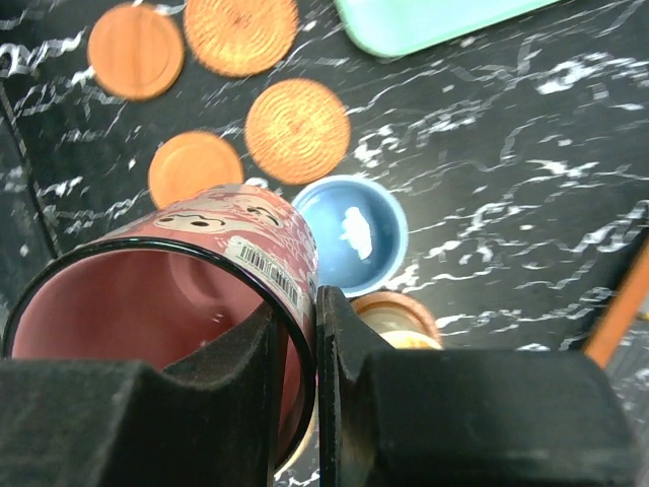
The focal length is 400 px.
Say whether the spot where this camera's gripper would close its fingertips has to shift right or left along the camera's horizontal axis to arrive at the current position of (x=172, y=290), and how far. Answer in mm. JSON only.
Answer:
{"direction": "left", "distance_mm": 60}

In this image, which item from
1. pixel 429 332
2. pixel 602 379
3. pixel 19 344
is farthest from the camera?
pixel 429 332

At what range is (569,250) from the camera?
389 mm

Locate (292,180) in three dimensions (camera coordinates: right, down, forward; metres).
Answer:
(-0.031, -0.064, 0.382)

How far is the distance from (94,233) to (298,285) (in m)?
0.342

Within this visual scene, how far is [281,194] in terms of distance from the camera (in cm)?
38.6

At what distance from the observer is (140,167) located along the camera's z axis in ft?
1.268

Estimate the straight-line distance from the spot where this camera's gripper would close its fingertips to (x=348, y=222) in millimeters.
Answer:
226

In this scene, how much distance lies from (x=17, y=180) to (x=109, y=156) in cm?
9.4

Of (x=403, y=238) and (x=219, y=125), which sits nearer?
(x=403, y=238)

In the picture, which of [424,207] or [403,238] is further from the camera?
[424,207]

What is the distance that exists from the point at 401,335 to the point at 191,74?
0.311 m

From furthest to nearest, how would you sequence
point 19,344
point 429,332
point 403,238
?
point 429,332 → point 403,238 → point 19,344

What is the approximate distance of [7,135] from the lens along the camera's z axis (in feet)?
1.269

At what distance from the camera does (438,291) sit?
0.390m

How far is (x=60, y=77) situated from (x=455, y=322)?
0.454m

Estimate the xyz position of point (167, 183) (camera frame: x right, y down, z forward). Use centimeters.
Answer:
(-15.1, -6.1, 38.1)

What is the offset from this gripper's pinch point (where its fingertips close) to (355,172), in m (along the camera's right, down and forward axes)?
(0.037, -0.089, 0.237)

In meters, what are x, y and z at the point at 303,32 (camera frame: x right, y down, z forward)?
(-0.021, -0.207, 0.383)

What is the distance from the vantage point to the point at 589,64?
0.384 metres

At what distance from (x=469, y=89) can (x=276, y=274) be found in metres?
0.349

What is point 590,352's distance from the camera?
0.368 m

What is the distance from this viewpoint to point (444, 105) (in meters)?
0.385

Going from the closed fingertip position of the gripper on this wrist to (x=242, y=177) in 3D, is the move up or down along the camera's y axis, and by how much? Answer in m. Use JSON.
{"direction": "up", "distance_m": 0.084}

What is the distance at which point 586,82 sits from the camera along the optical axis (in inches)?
15.15

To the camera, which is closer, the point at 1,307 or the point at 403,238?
the point at 403,238

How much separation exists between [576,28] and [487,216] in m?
0.201
